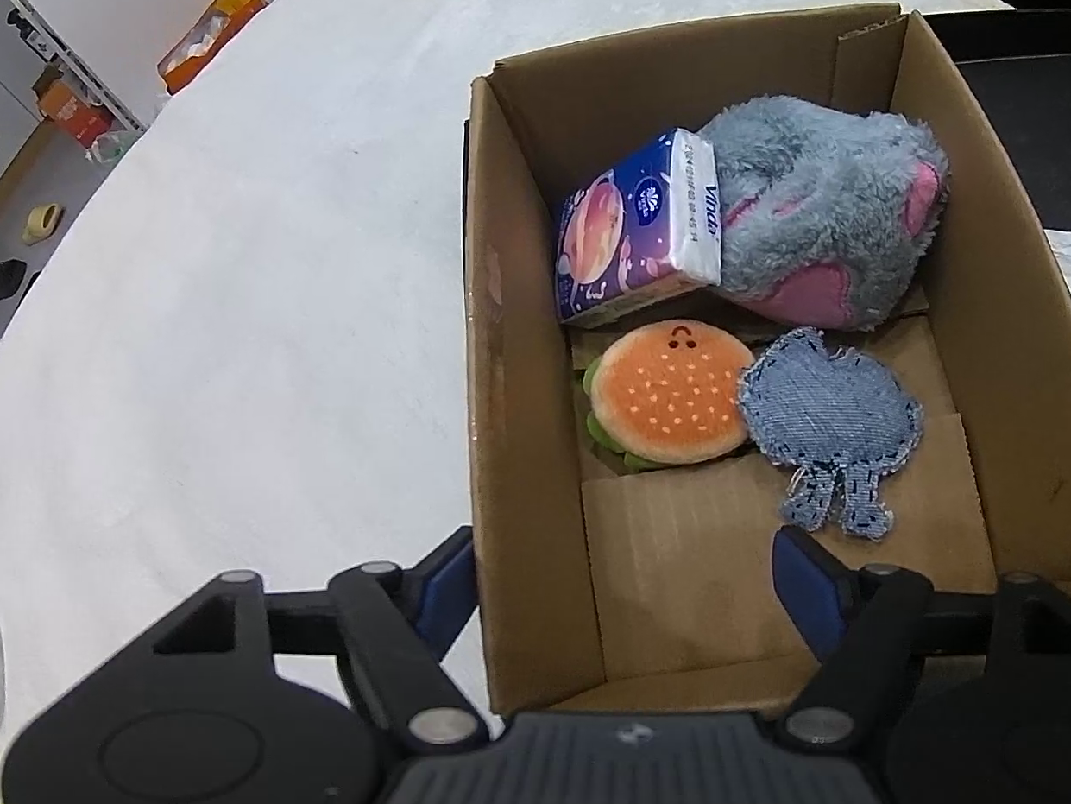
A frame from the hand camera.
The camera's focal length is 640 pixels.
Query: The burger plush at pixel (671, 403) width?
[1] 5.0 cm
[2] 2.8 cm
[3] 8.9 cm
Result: 1
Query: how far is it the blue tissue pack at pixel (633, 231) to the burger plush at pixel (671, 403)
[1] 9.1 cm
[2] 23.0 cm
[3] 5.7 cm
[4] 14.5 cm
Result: 3
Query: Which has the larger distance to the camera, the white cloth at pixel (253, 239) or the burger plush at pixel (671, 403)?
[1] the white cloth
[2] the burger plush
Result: 1
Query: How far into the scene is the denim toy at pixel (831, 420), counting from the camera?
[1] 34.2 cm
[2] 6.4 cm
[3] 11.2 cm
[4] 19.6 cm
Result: 4
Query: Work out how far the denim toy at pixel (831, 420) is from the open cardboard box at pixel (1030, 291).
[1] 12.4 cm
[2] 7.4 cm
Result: 2
